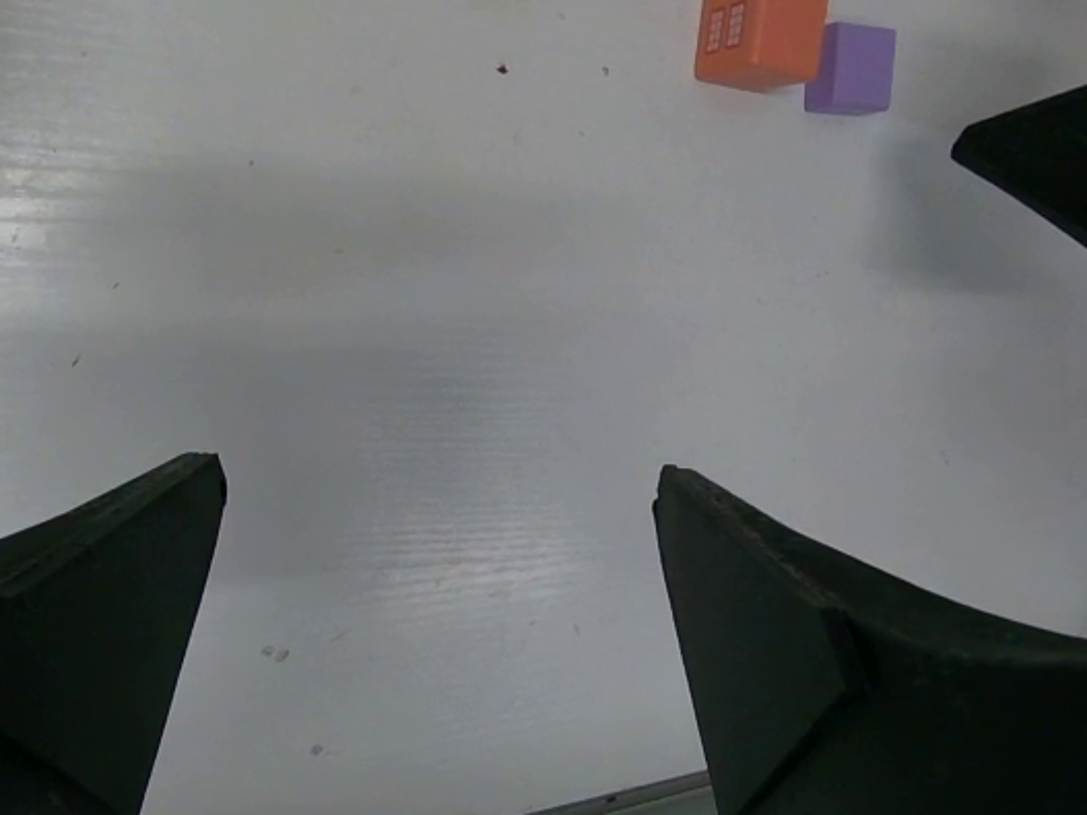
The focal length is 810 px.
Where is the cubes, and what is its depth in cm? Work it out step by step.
Pixel: (760, 34)
Endpoints: (699, 23), (824, 39)
Apparent size = sqrt((824 - 699)^2 + (39 - 23)^2) = 126 px
Actual size ≈ 4.2 cm
Distance from the camera = focal length * actual size / apparent size = 810 * 4.2 / 126 = 27.0 cm
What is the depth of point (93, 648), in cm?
10.1
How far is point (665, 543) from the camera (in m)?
0.142
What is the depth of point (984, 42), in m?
0.340
